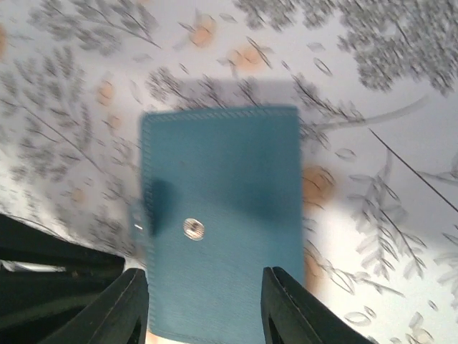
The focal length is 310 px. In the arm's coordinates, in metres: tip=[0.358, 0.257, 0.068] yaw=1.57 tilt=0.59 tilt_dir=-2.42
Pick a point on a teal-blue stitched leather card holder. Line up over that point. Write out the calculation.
Teal-blue stitched leather card holder: pixel (222, 188)
Where the gripper would land: (246, 253)
Gap right in the picture ≈ -0.010 m
Gap up in the picture ≈ 0.027 m
Picture right, in the arm's axes = (cos(yaw), sin(yaw)) = (cos(1.57), sin(1.57)) = (0.001, 1.000)
Picture up, in the arm's axes = (-sin(yaw), cos(yaw)) = (-1.000, 0.001)
Move = gap right · picture right + gap up · picture up = -0.010 · (0.001, 1.000) + 0.027 · (-1.000, 0.001) = (-0.027, -0.010) m
Target = tip + move = (0.358, 0.257) + (-0.027, -0.010) = (0.331, 0.247) m
Length of the move = √((-0.027)² + (-0.010)²) = 0.029 m
Lined up to begin with (within 0.02 m)? 0.029 ≥ 0.02, so no
